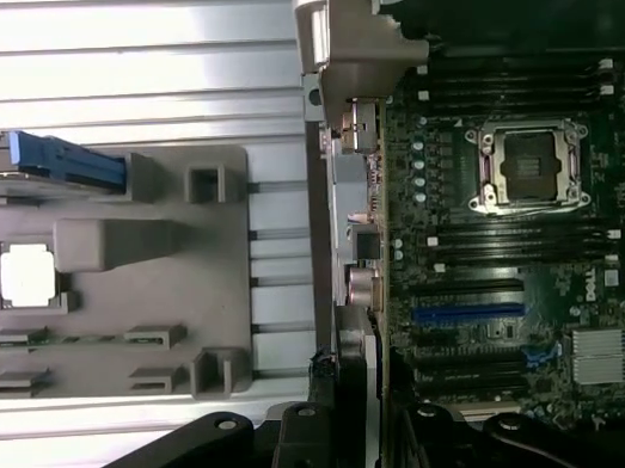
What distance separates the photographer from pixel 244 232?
1.308ft

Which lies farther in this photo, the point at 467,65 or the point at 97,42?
the point at 97,42

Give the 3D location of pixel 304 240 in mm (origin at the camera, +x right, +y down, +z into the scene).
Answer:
(-7, 6, 402)

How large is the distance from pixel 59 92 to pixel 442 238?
1.125ft

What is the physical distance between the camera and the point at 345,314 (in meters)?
0.149

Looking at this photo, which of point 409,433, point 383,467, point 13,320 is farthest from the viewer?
point 13,320

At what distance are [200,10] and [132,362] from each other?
301mm

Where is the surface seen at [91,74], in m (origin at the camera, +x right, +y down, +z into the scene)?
(-0.186, -0.135, 0.404)

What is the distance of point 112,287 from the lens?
15.76 inches

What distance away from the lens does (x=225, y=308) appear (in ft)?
1.312

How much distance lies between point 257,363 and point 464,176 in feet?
0.768

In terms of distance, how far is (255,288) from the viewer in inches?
15.94

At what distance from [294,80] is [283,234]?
0.130 meters

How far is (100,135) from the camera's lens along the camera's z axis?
1.328ft

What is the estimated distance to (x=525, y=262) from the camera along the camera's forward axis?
37.7 cm

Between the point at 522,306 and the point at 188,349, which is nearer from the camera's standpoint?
the point at 522,306

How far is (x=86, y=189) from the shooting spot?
1.076 feet

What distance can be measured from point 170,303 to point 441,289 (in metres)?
0.225

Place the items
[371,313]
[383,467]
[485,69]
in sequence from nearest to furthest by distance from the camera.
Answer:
[383,467]
[371,313]
[485,69]

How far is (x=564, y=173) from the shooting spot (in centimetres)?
37.0

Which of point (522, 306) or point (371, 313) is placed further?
point (522, 306)

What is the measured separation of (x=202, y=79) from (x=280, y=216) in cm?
13.3

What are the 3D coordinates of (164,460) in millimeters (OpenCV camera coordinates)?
(-27, 41, 86)
